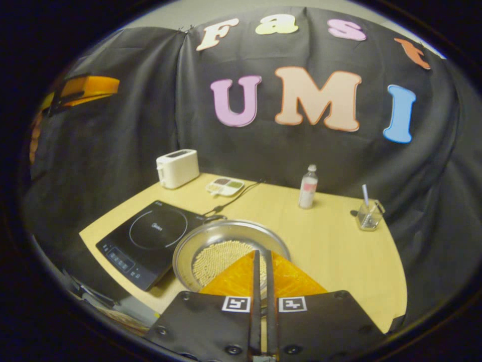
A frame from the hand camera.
The actual distance between the small divided dish at (224, 187) and the shallow metal pot at (222, 241) is close to 392 millimeters.
The point at (239, 236) sits 453 millimeters from the camera.
The small bottle at (307, 193) sits 622 millimeters from the camera.
Measured from the camera, the closer of the straw at (365, 195) and the black induction cooktop at (153, 236) is the black induction cooktop.
Between the shallow metal pot at (222, 241) and the white toaster at (177, 168), the one more in the foreground is the shallow metal pot.
